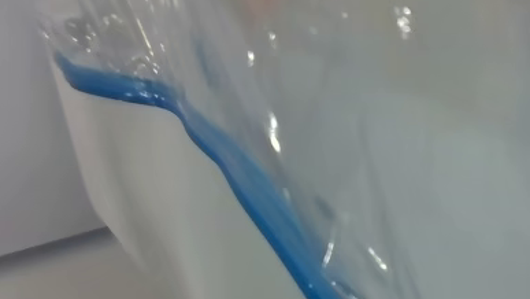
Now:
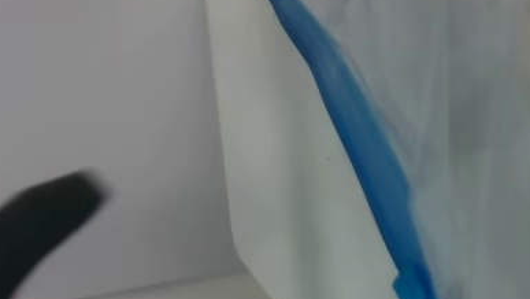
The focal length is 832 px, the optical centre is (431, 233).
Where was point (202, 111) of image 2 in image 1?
[36, 68]
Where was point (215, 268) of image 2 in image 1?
[80, 229]
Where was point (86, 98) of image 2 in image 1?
out of view
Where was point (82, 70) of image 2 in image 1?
out of view
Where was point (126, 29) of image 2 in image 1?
out of view
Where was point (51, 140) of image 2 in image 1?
out of view
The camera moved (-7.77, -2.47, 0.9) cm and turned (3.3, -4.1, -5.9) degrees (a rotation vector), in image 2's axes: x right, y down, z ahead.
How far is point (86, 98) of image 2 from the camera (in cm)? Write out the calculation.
In image 1: out of view, so can't triangulate
Estimated depth ≈ 79.4 cm
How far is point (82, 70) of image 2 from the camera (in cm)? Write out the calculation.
In image 1: out of view, so can't triangulate
Estimated depth ≈ 78.1 cm
